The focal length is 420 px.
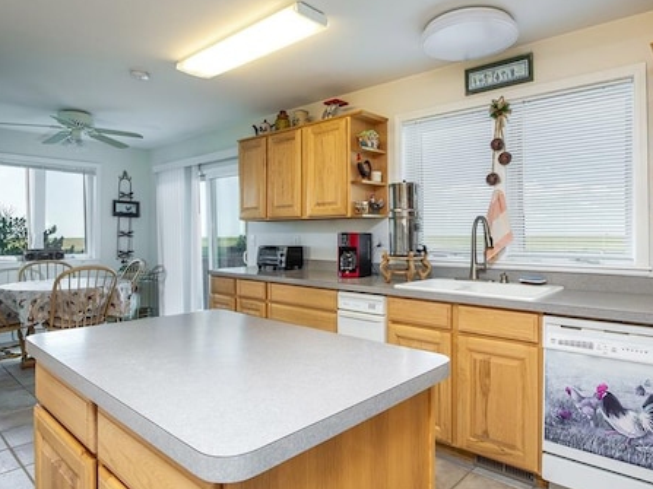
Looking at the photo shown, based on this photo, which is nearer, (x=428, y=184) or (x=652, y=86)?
(x=652, y=86)

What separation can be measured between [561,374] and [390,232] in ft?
5.37

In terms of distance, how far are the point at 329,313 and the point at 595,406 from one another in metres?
1.61

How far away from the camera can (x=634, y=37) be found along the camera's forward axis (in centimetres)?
211

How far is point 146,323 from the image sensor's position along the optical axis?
168 centimetres

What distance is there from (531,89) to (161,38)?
227 cm

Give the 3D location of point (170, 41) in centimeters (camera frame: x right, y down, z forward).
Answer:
(-94, -124, 265)

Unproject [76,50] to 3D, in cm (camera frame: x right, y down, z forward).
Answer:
(-156, -123, 280)

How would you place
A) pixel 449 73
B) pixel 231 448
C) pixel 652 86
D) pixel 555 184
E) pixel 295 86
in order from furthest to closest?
pixel 295 86 → pixel 449 73 → pixel 555 184 → pixel 652 86 → pixel 231 448

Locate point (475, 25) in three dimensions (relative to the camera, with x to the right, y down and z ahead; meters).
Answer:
(0.77, -1.13, 2.09)

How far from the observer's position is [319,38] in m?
2.56

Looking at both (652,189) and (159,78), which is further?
(159,78)

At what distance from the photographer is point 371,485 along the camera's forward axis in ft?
3.25

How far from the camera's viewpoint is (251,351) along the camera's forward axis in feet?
4.17

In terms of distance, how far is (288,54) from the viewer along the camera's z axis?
2803 mm

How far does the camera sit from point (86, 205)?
18.4 ft

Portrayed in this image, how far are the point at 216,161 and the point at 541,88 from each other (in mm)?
3623

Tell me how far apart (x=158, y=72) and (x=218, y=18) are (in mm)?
1042

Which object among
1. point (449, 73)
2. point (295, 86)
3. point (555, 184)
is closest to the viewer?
point (555, 184)

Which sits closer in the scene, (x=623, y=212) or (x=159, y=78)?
(x=623, y=212)

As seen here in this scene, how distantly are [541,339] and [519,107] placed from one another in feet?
4.89

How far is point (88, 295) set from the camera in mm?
3814

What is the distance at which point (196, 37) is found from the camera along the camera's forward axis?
257 cm
